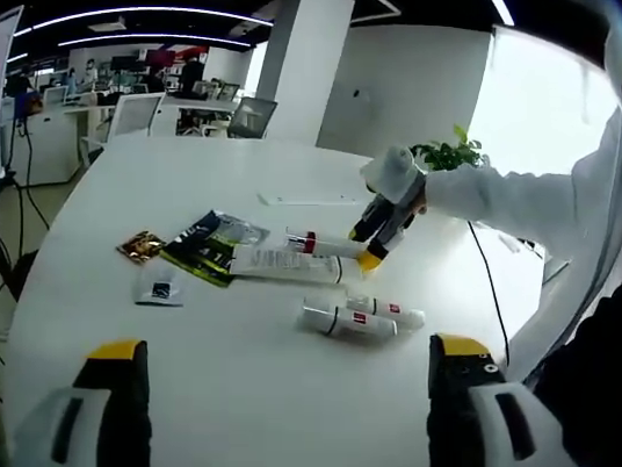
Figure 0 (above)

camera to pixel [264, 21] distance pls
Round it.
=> 3.6 metres
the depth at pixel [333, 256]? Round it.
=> 0.4 metres
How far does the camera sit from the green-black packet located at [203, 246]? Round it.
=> 0.3 metres
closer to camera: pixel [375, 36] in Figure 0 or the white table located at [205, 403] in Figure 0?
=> the white table located at [205, 403] in Figure 0
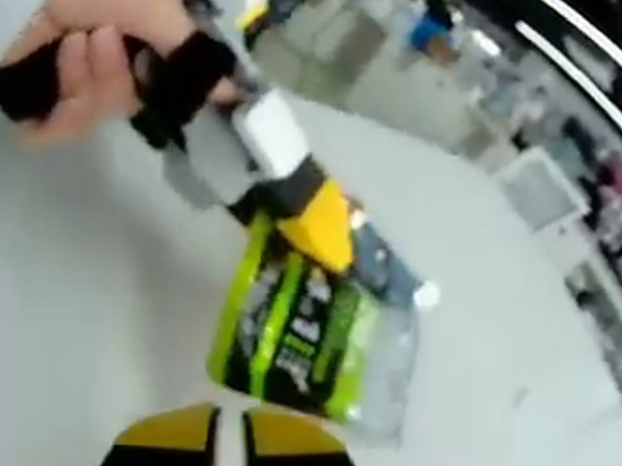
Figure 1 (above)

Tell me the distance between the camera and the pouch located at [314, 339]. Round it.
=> 0.2 metres
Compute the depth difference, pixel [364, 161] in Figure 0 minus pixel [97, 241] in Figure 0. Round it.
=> 1.0 metres
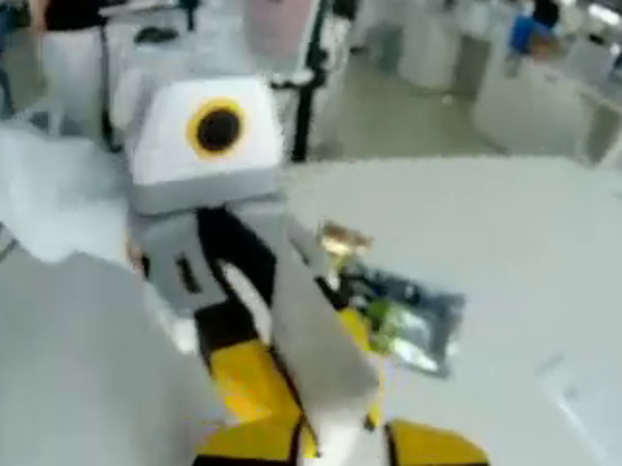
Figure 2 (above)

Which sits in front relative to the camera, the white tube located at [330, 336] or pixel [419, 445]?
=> pixel [419, 445]
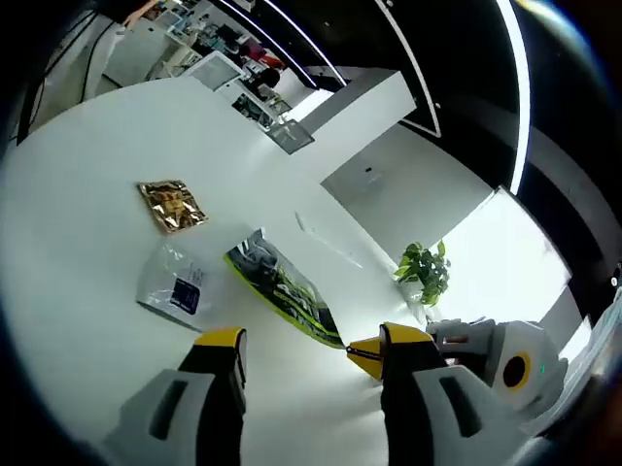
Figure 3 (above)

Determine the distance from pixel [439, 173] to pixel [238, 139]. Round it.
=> 3.1 metres
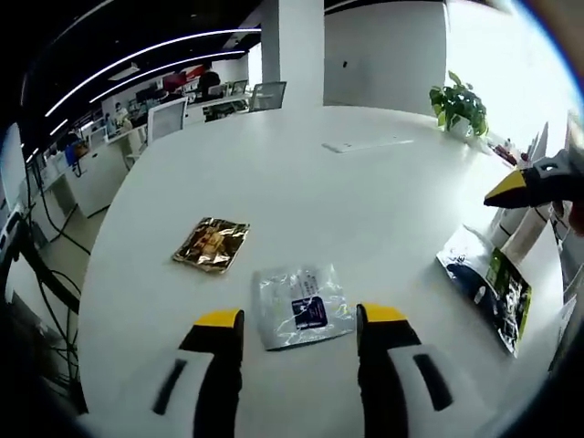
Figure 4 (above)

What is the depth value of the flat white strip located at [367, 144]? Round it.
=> 0.4 metres
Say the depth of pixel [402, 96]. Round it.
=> 1.9 metres
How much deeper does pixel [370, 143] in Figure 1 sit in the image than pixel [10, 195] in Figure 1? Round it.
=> 0.4 metres
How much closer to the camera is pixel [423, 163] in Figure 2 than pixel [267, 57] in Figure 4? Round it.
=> 1.3 metres
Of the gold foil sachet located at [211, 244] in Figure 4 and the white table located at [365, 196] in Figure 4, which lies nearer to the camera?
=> the gold foil sachet
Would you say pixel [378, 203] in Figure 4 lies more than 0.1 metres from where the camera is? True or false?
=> true
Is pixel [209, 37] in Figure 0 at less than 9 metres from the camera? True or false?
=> true
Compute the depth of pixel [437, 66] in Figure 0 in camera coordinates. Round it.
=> 2.1 metres
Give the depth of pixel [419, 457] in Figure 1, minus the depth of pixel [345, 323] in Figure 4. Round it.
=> 0.1 metres
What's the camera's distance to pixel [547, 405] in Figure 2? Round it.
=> 0.3 metres
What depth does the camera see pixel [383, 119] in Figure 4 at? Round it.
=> 0.7 metres
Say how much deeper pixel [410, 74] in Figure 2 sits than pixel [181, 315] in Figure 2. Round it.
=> 3.5 metres
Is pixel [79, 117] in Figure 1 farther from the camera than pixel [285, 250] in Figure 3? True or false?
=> false
